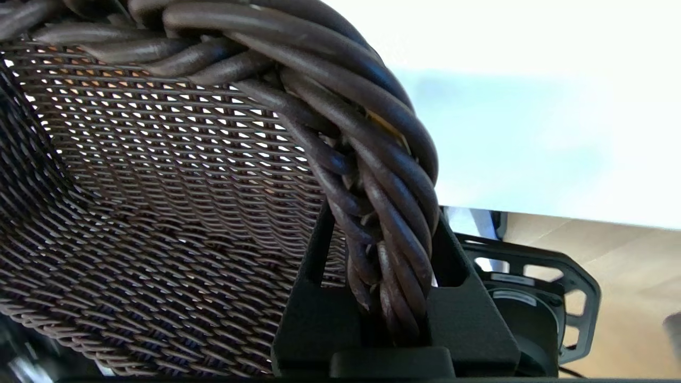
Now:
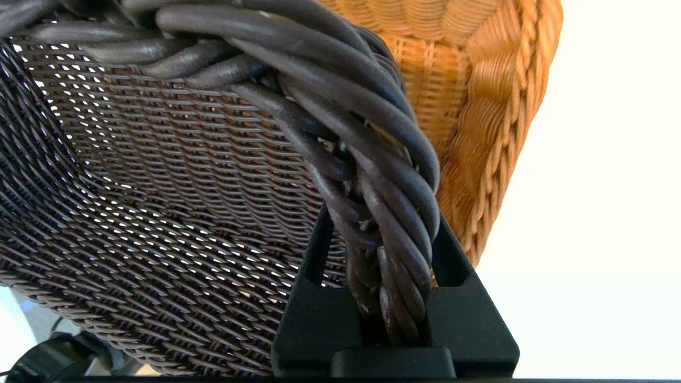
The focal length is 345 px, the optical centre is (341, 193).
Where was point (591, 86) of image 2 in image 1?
out of view
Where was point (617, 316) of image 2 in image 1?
[406, 84]
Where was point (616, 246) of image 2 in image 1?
[381, 24]
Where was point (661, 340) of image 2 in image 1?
[437, 89]
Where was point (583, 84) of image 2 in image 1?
out of view
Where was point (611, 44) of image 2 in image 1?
out of view
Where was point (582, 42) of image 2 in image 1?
out of view
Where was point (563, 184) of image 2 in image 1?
out of view
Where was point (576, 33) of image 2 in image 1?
out of view
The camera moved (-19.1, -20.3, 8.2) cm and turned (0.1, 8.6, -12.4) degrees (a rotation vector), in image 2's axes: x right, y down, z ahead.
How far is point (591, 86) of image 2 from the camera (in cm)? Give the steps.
In image 1: out of view, so can't triangulate
Estimated depth ≈ 24.3 cm
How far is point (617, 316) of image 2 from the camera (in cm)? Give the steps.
In image 1: (406, 84)
Lens distortion: small
Corrected for the turn = (406, 84) rotated by (-0.1, -8.6, 12.4) degrees = (375, 98)
Parallax in x = 375 − 617 = -242 px
Pixels from centre = 375 − 341 = 34 px
Depth = (focal length × move right − pixels from centre × move ahead) / parallax = (345 × (-19.1) − 34 × 8.2) / (-242) = (-6589.5 − 278.8) / (-242) = -6868.3 / (-242) = 28.4 cm
